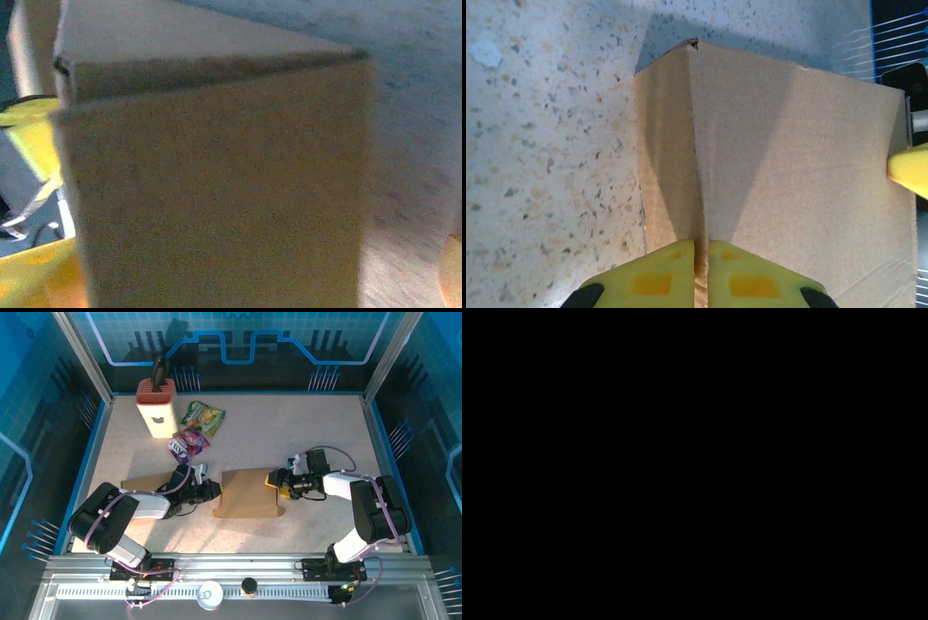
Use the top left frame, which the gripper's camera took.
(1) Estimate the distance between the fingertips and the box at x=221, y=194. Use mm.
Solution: The distance from the fingertips to the box at x=221, y=194 is 25 mm.
